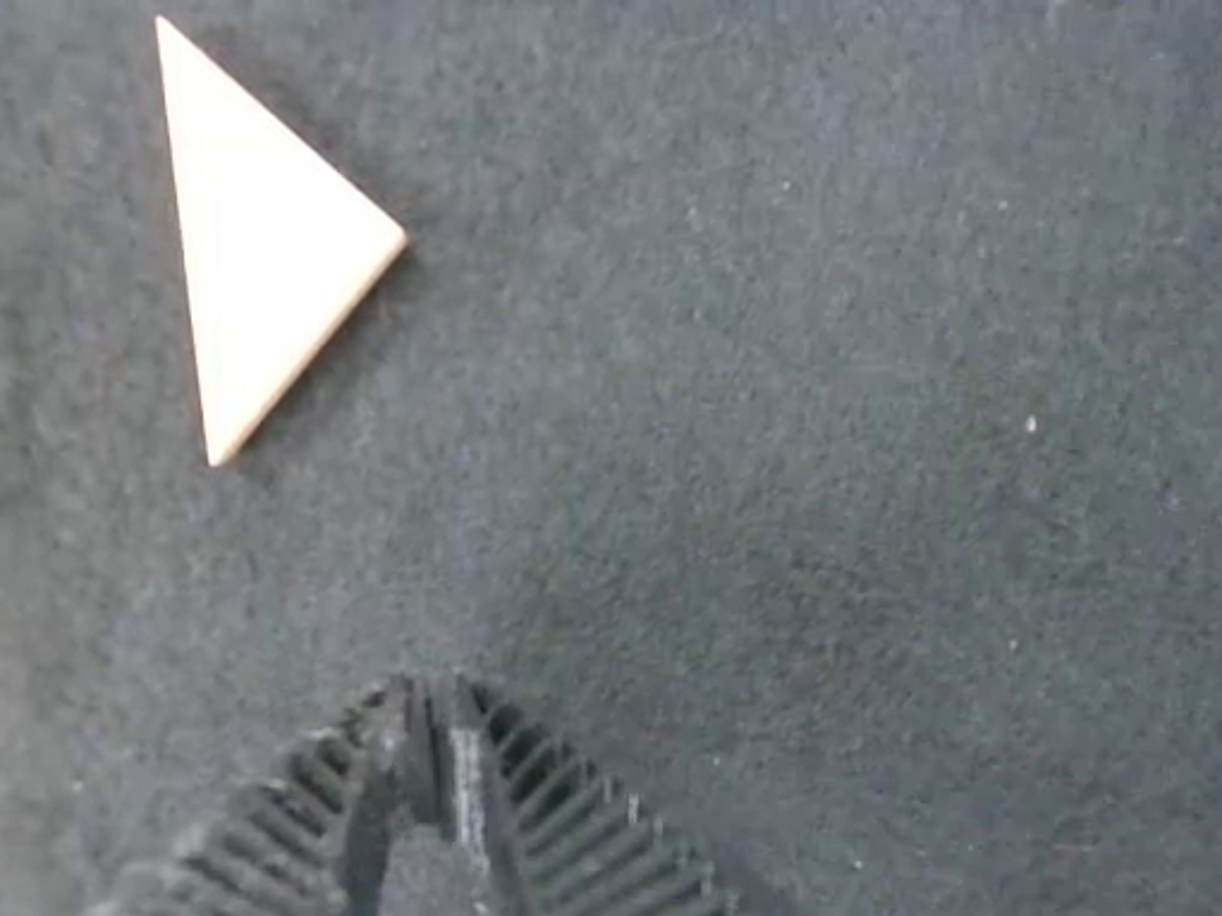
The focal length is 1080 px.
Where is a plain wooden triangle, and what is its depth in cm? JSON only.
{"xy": [261, 233], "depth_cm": 12.1}
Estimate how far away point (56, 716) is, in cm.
13.7
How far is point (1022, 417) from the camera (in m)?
0.135
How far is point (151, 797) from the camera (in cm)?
13.9
